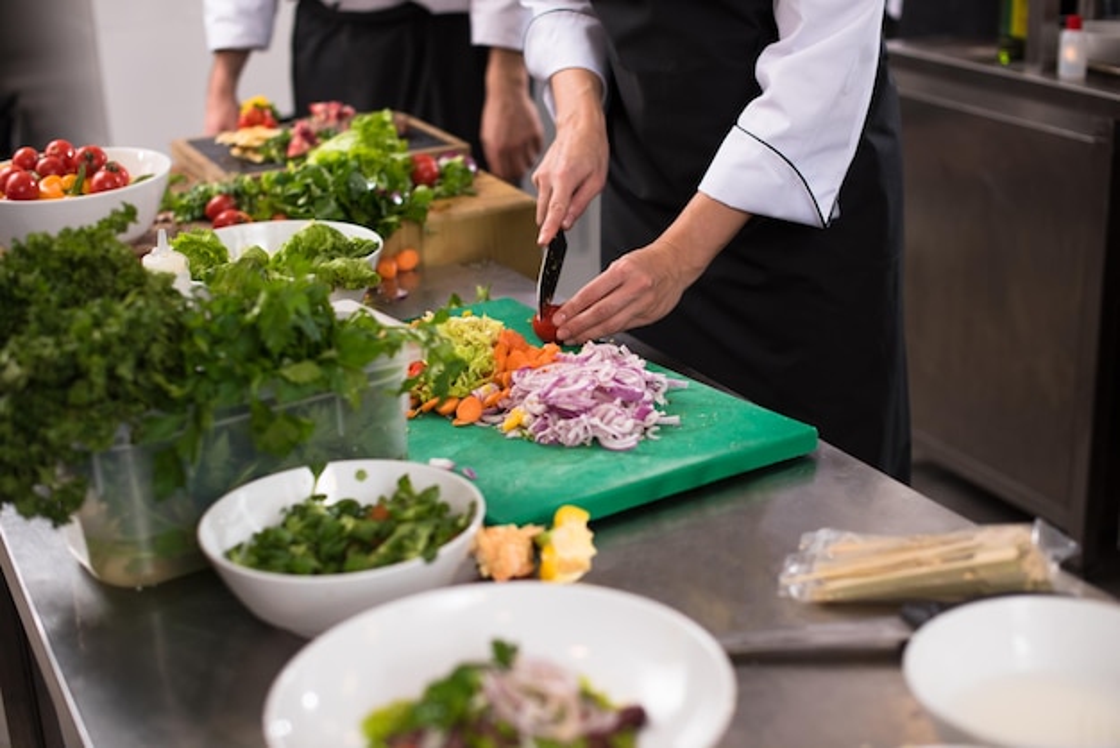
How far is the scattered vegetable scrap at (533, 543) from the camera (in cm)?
129.4
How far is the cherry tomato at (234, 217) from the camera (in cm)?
223.6
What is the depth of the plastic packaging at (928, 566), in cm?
122.4
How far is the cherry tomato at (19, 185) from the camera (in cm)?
207.8
